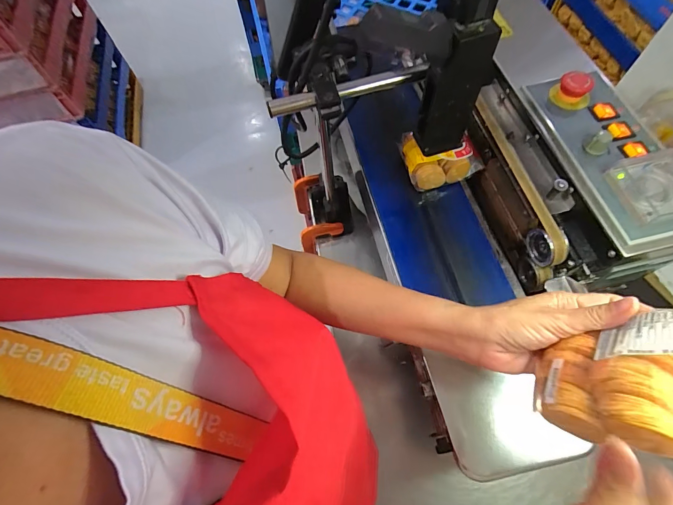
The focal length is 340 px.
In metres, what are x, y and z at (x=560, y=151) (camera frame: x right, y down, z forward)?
(0.282, -0.126, 0.431)

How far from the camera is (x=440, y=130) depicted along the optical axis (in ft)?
1.423

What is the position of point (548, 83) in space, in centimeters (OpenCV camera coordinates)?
(29.1, -23.2, 47.1)

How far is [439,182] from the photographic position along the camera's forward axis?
19.98 inches

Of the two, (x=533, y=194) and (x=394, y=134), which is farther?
(x=394, y=134)

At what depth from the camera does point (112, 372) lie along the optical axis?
0.164 metres

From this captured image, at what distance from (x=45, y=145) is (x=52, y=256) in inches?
2.44

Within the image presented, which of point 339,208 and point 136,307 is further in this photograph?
point 339,208

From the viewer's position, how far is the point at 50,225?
167 millimetres

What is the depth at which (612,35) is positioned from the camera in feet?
4.307

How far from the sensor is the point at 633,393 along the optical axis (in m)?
0.214

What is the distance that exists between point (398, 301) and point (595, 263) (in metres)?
0.245

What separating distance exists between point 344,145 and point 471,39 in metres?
0.479

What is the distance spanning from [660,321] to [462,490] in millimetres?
392

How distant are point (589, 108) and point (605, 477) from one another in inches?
17.44

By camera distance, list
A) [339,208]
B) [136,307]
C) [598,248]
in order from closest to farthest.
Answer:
1. [136,307]
2. [598,248]
3. [339,208]

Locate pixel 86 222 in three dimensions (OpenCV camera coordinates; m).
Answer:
(-0.131, -0.016, 0.179)

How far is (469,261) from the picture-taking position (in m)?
0.570

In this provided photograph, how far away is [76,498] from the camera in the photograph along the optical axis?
14.5 centimetres

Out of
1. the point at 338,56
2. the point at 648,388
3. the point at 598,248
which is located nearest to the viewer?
the point at 648,388

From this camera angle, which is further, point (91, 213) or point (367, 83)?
point (367, 83)

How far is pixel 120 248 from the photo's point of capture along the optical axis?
190mm
